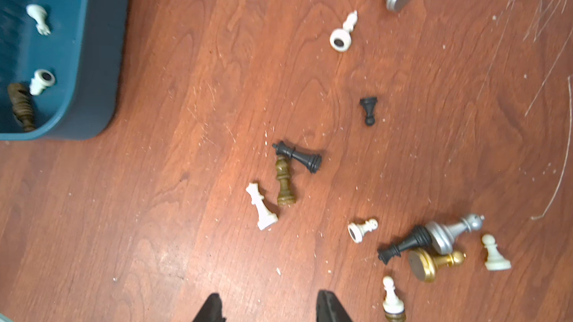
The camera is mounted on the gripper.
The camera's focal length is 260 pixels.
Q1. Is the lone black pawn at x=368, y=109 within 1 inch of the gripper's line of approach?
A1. No

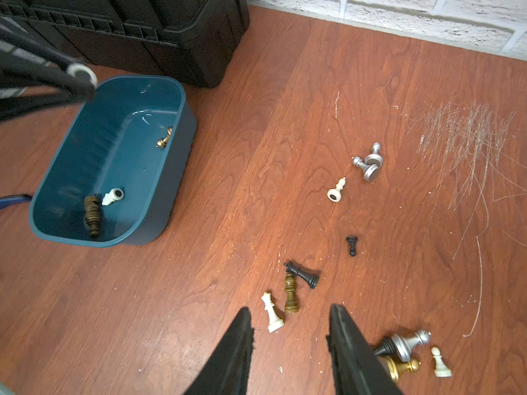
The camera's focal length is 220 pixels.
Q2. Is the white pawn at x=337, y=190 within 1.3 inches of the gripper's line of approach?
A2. No

